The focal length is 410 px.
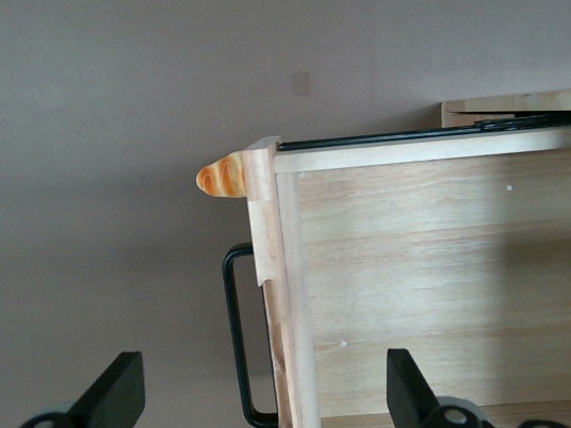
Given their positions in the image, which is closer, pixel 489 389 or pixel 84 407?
pixel 84 407

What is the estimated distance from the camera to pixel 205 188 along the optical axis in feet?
1.82

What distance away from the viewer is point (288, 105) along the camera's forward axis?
55.1cm

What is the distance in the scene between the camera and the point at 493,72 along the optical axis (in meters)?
0.53

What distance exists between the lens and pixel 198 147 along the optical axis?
569 millimetres

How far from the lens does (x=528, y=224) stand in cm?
36.2

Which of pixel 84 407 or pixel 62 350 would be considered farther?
pixel 62 350

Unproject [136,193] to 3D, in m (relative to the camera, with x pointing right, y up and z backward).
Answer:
(-0.210, 0.029, -0.587)

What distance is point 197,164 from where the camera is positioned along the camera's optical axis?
0.57m

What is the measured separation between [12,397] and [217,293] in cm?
38.5

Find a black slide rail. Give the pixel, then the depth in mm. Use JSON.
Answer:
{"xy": [429, 133], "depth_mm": 302}

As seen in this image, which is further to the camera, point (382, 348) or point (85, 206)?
point (85, 206)

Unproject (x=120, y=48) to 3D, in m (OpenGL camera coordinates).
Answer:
(-0.216, 0.218, -0.540)

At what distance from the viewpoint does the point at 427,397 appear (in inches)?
4.50

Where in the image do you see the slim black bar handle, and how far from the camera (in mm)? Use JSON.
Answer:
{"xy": [239, 338], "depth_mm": 345}

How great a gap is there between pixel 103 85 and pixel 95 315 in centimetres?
34.0

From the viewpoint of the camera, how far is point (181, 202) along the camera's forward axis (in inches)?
23.16

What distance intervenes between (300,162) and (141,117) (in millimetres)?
353

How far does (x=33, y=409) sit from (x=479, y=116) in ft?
2.58
